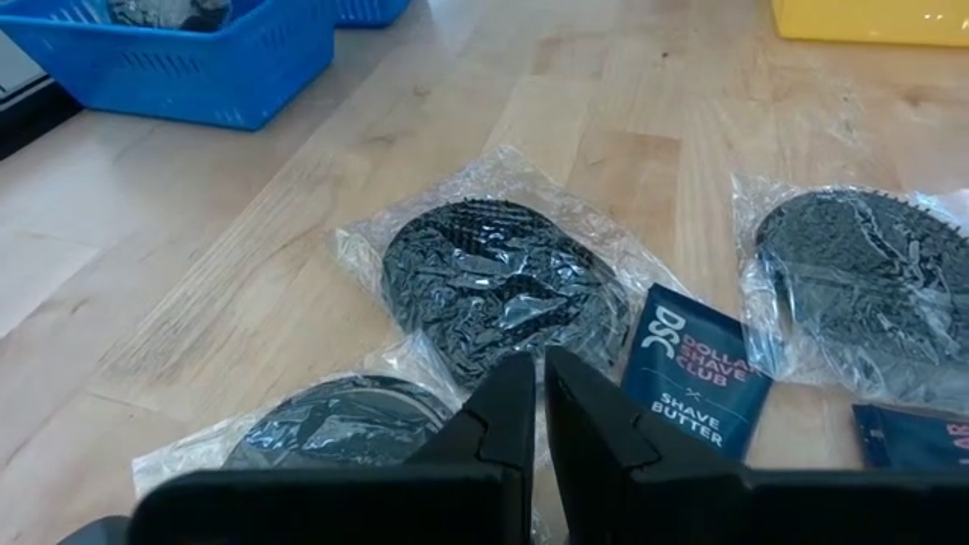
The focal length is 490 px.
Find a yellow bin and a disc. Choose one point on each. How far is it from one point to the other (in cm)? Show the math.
Yellow bin: pixel (897, 21), depth ≈ 27.7 cm
Disc: pixel (495, 285), depth ≈ 17.8 cm
Difference in the image plane ≈ 27.4 cm
Depth difference = 27.7 - 17.8 = 9.9 cm
Distance = √(difference in the image plane² + depth difference²) = √(27.4² + 9.9²) = 29.1 cm
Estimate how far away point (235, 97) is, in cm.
25.0
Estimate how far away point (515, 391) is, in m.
0.08
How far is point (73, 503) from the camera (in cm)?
13.9
